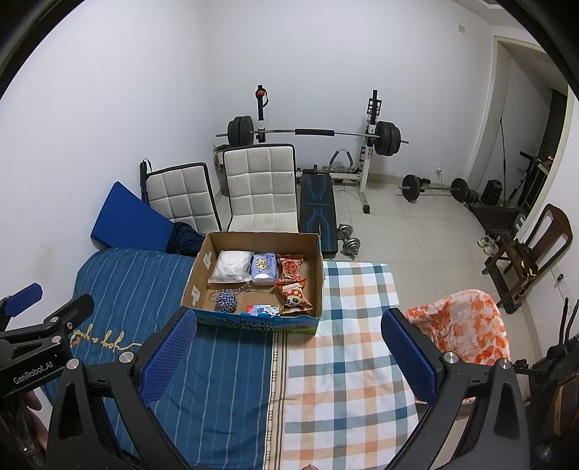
Operator: Range to the barbell bench at <315, 202>? Round it.
Robot: Its depth is about 1.8 metres.
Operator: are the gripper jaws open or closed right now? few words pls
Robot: open, jaws wide apart
Operator: For this image, determine the depth of the blue tissue pack at <263, 271>. Round it.
Robot: Looks like 0.6 metres.
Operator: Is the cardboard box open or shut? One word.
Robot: Open
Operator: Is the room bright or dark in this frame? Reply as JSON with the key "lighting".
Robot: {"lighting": "bright"}
